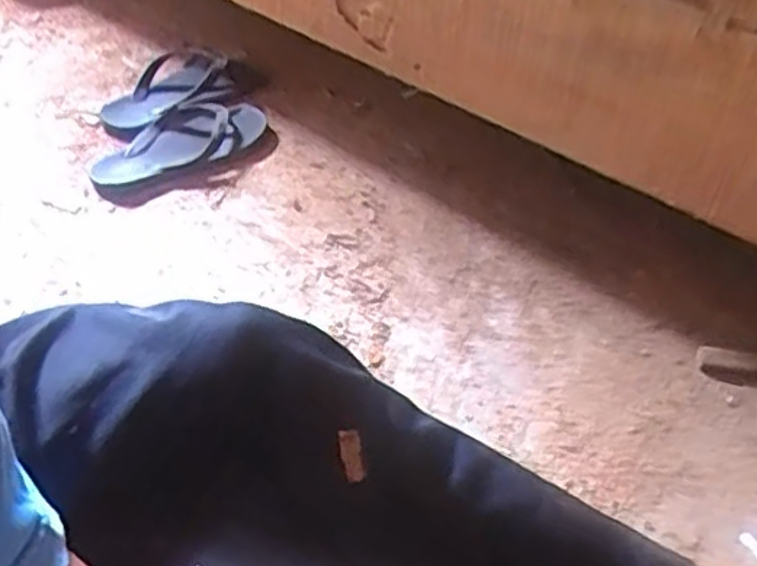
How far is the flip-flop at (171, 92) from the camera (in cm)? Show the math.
Endpoints: (98, 115), (227, 59)
Physical size ≈ 19.4 cm
Apparent size = √((227 - 98)² + (115 - 59)²) = 141 px
Focal length ≈ 840 px
Distance = focal length × physical size / apparent size = 840 × 19.4 / 141 = 115.6 cm
